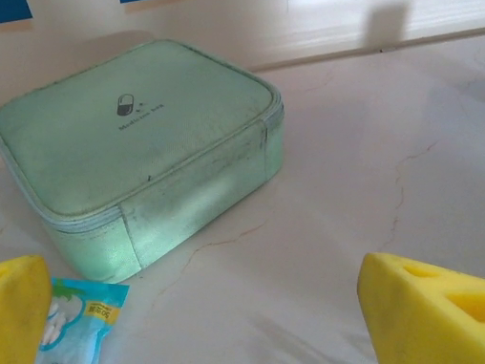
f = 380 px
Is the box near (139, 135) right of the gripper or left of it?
left
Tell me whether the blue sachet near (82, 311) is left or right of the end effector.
left
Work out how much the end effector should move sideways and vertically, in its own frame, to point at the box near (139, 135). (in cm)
left by 5.7, then down by 8.1
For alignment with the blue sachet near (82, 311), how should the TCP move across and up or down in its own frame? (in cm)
left by 9.3, then down by 18.1
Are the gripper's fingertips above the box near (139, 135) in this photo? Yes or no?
no
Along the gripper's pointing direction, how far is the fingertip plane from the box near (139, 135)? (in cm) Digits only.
24.8
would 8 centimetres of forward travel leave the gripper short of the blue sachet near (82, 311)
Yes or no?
yes
